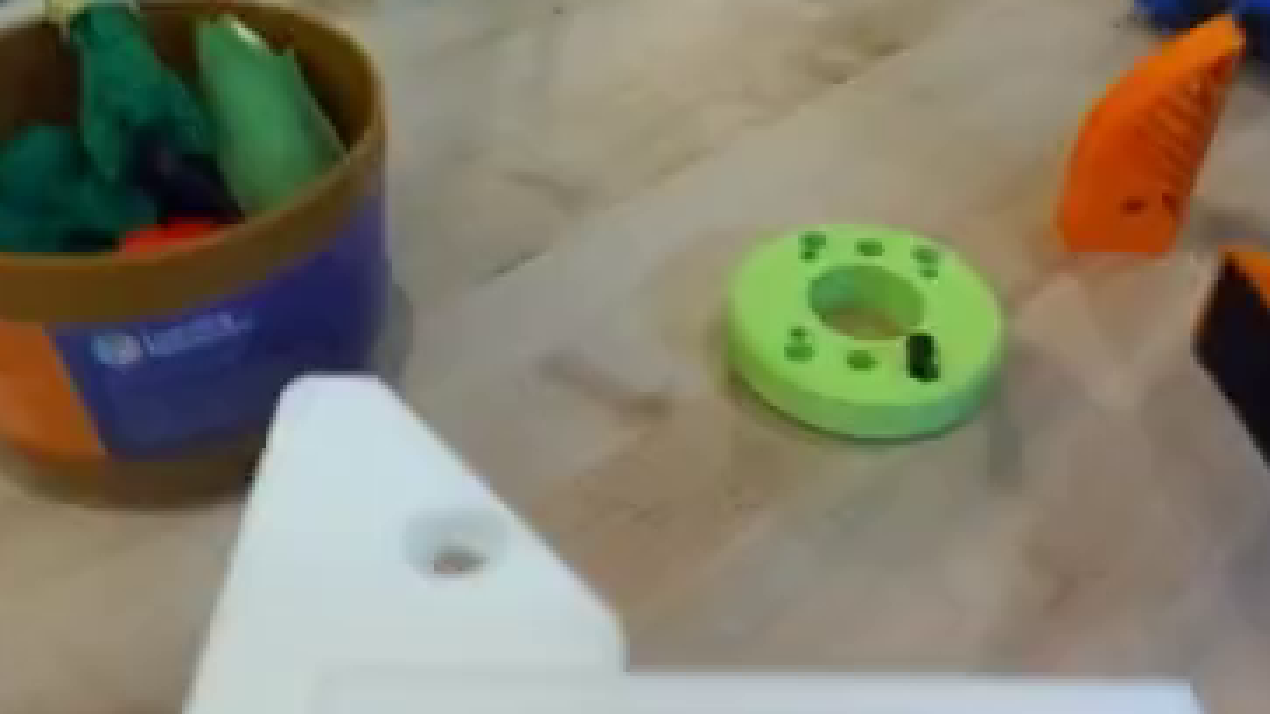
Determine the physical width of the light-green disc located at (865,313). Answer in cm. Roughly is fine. 9cm
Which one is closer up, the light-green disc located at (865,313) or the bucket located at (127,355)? the bucket
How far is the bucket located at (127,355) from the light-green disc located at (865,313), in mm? 233mm
